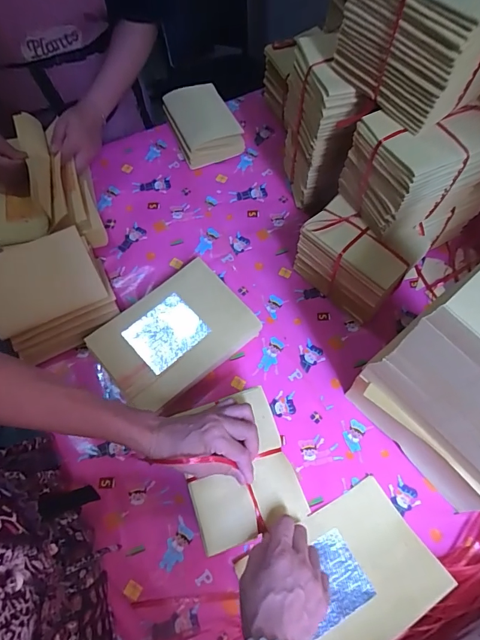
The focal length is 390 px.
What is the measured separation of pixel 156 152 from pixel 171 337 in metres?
0.428

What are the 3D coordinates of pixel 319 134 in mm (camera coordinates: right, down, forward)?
(116, -269, 574)

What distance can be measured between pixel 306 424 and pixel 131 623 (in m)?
0.347

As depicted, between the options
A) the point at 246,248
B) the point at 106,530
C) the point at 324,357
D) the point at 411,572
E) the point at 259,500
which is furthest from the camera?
the point at 246,248

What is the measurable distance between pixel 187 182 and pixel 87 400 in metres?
0.519

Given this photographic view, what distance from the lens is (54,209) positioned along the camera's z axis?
0.652m

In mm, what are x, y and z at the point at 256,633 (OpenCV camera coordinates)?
(15, 273, 333)

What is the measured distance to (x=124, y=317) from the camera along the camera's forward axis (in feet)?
2.055

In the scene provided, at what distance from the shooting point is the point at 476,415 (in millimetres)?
355

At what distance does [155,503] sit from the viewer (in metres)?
0.559

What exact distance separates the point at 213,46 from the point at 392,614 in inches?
65.80

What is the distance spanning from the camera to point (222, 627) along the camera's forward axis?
0.491 meters

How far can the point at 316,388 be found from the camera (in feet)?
2.051

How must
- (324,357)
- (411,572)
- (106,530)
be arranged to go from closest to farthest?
(411,572)
(106,530)
(324,357)

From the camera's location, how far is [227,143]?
77.3 centimetres

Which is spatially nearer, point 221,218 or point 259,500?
point 259,500

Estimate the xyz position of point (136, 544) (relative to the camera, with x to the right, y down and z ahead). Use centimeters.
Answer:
(-14.2, 30.9, 53.6)

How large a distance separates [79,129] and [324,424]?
63.5 cm

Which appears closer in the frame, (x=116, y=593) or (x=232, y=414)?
(x=232, y=414)

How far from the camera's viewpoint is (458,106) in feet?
1.601

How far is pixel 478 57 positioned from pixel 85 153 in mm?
603

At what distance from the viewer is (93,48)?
75.9cm

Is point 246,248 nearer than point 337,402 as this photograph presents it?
No
